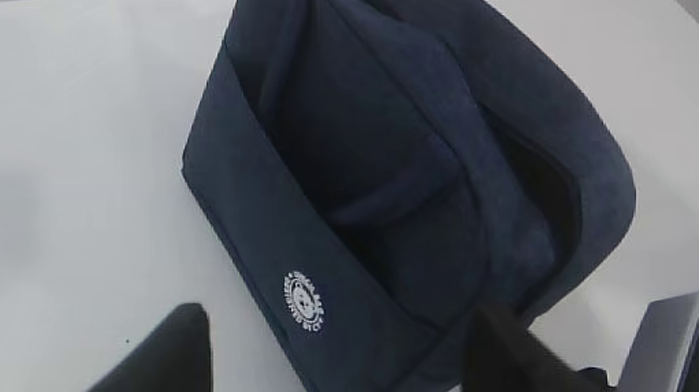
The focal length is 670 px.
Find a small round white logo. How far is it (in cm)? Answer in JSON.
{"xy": [305, 305], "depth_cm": 35.8}
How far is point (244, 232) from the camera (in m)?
0.39
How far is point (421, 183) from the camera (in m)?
0.27
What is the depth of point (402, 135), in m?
0.27
